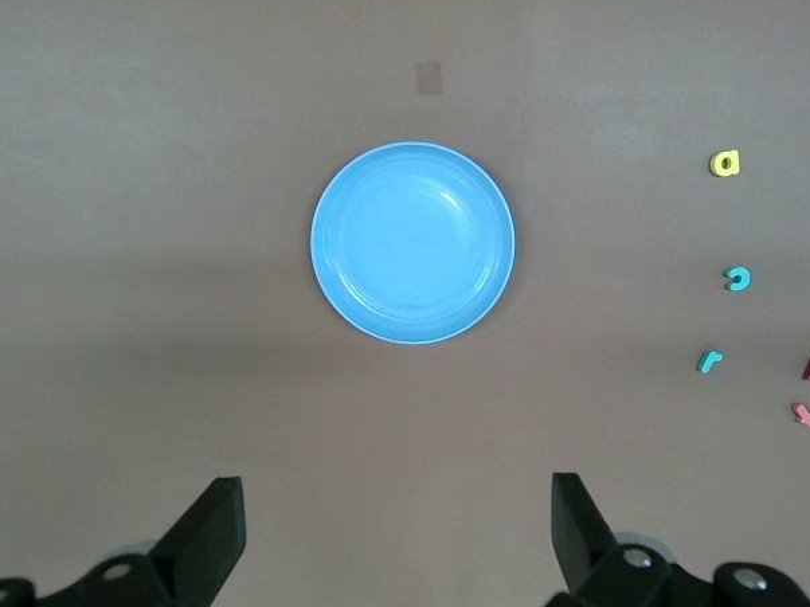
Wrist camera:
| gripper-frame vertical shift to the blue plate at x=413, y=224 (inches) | 4 up |
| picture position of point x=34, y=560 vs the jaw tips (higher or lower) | lower |
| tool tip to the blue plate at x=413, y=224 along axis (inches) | 15 |
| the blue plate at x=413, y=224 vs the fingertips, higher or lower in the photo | higher |
